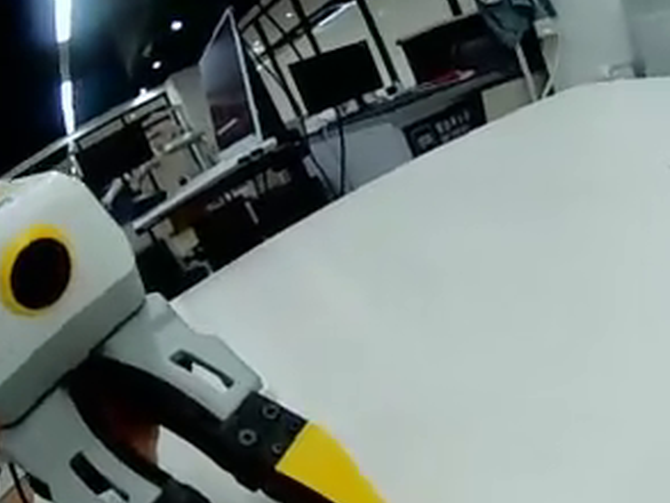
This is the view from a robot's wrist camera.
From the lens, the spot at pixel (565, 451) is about 153 millimeters away.
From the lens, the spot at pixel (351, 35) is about 4509 millimeters away.
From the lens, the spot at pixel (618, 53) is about 1939 millimeters away.
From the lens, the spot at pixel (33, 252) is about 128 millimeters away.
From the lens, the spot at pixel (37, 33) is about 3217 millimeters away.
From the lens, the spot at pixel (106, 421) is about 166 millimeters away.
